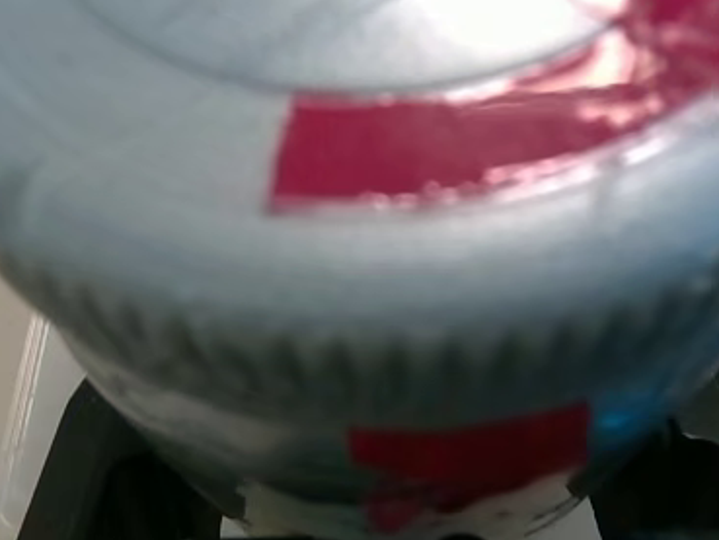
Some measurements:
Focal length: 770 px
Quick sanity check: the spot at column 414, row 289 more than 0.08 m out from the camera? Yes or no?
no
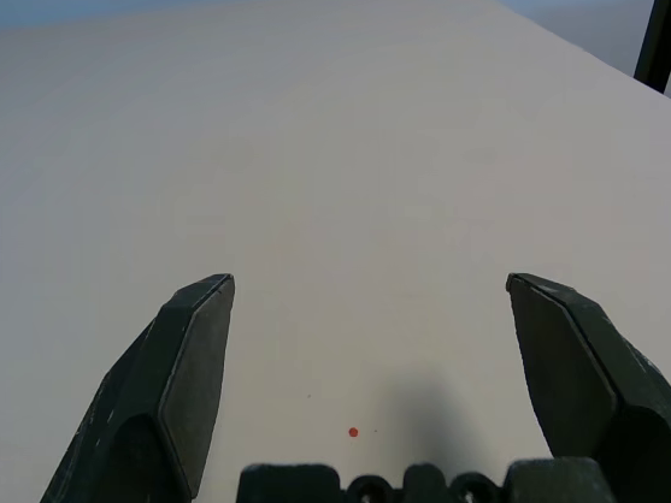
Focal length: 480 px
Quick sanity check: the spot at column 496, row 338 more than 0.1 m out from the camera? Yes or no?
yes
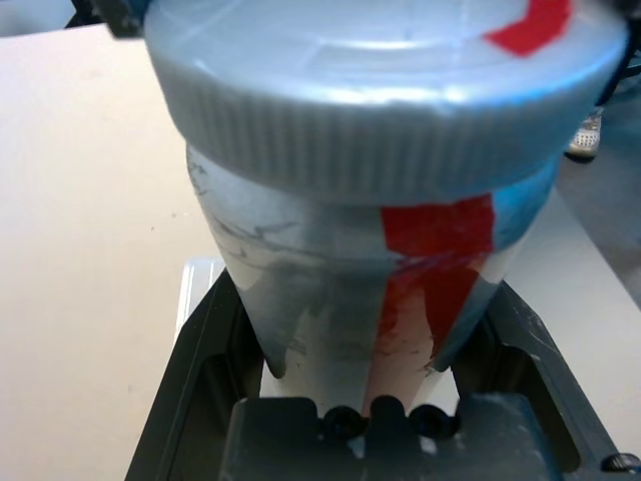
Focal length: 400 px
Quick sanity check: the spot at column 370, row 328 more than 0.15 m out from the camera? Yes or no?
no
